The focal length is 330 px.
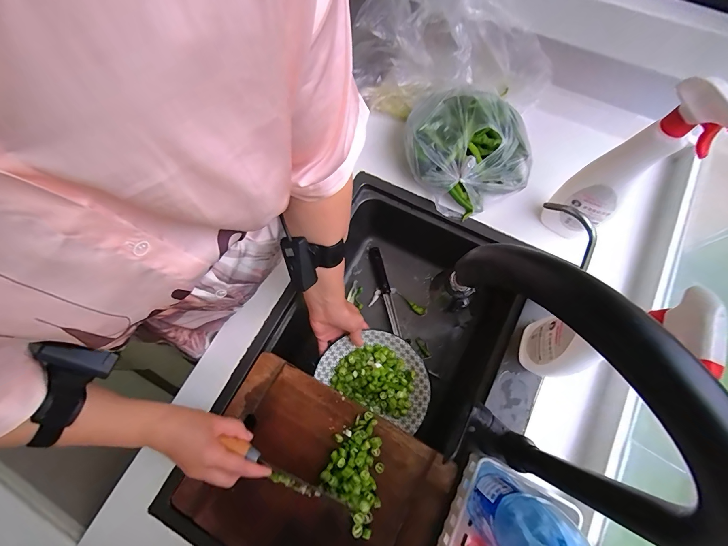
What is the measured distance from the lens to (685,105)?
351 mm

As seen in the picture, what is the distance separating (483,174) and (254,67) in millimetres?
469

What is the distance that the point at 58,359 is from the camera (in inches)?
13.98

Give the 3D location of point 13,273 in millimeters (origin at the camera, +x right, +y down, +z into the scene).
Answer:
(-207, 0, 192)

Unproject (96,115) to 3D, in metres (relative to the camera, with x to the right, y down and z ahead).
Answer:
(-0.137, -0.081, 0.167)

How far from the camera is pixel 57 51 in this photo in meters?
0.141

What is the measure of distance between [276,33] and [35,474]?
2.648 feet

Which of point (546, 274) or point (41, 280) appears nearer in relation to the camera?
point (546, 274)

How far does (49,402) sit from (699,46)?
94.4 centimetres

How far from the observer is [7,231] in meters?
0.176

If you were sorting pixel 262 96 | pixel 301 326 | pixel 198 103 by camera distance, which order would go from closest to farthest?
pixel 198 103 → pixel 262 96 → pixel 301 326

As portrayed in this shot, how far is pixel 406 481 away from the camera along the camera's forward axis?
0.495 m

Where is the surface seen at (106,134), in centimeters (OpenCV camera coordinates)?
(-13.9, -7.5, 17.5)

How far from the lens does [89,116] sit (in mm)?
165

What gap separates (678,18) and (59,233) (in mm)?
769

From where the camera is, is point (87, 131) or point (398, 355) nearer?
point (87, 131)

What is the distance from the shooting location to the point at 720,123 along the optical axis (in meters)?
0.335

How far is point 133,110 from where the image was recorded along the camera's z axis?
17.6cm

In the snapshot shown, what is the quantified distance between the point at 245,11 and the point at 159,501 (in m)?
0.634

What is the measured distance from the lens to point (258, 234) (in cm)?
43.0

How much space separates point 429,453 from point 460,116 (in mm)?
548

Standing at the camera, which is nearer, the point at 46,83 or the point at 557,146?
the point at 46,83

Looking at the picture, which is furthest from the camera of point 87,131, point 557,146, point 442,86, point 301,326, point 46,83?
point 301,326
